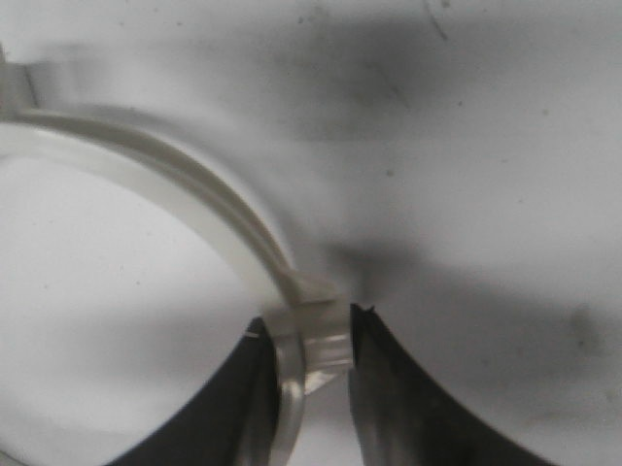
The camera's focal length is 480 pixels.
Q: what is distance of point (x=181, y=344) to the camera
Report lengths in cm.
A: That's 14.1 centimeters.
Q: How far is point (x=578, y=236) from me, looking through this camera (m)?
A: About 0.132 meters.
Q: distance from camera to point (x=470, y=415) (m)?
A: Estimated at 0.074 meters.
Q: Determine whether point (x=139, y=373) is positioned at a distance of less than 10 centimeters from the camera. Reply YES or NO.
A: NO
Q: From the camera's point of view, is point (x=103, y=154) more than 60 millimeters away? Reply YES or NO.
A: YES
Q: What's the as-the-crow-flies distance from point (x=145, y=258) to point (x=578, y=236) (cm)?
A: 12.0 centimeters or so.
